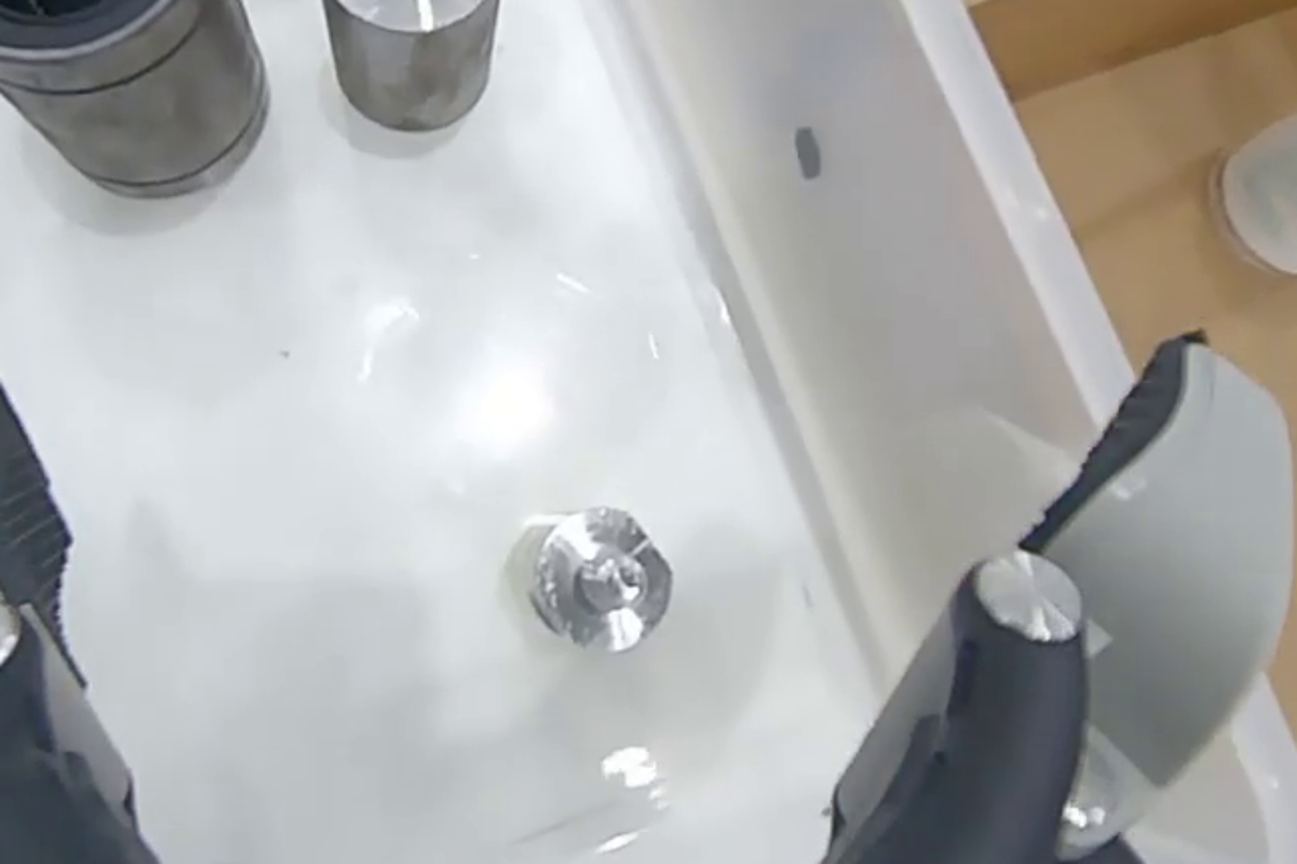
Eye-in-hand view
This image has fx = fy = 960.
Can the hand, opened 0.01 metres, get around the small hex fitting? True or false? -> false
